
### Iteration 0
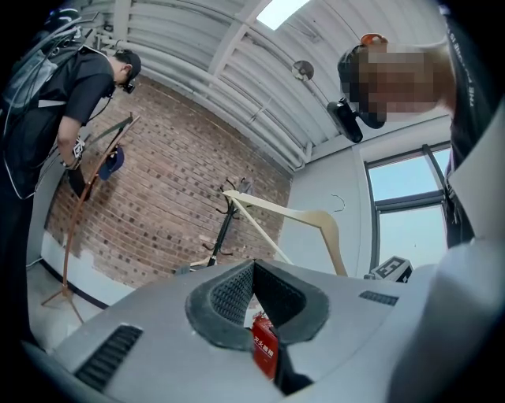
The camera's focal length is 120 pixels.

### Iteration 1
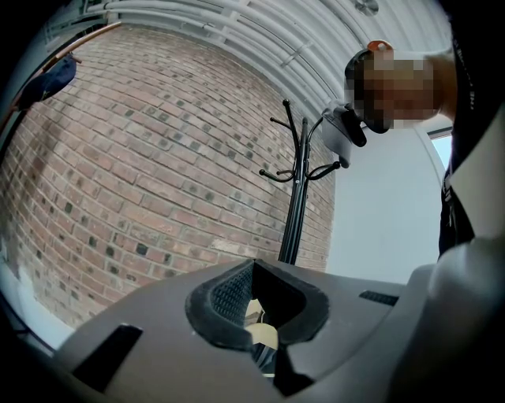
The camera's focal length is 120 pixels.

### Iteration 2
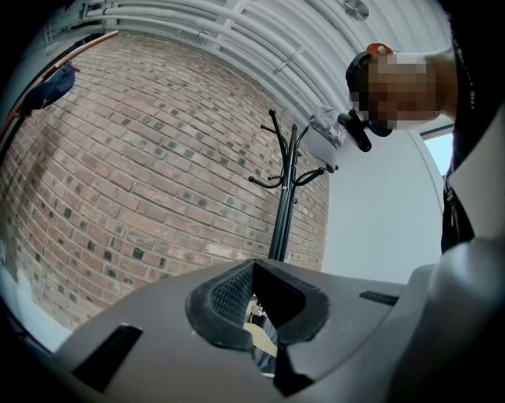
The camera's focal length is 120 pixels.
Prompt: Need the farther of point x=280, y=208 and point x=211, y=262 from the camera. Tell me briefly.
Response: Farther: point x=211, y=262

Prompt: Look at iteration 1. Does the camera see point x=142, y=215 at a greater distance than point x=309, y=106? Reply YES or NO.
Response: NO

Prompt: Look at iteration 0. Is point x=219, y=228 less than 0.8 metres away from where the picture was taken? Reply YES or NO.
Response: NO

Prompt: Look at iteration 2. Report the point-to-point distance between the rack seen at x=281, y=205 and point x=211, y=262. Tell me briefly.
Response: Straight line: 0.4 metres.

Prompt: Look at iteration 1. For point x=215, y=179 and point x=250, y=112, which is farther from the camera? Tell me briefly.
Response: Looks like point x=250, y=112.

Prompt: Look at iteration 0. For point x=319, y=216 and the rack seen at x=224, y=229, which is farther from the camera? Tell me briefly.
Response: I'd go with the rack seen at x=224, y=229.

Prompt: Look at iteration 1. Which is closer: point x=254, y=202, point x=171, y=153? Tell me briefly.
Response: Point x=171, y=153 is closer to the camera.

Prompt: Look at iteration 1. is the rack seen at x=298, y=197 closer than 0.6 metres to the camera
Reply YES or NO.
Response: YES

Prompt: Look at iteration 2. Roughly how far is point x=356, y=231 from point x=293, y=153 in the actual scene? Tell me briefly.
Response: 1.0 metres

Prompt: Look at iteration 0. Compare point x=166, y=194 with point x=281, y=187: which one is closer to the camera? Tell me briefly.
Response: Looks like point x=166, y=194.

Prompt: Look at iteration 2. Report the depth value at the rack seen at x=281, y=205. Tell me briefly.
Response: Somewhere near 0.4 metres.

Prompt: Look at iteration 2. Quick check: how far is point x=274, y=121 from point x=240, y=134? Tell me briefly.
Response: It comes to 0.4 metres.

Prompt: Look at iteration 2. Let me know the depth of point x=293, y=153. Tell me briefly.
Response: Roughly 0.4 metres from the viewpoint.

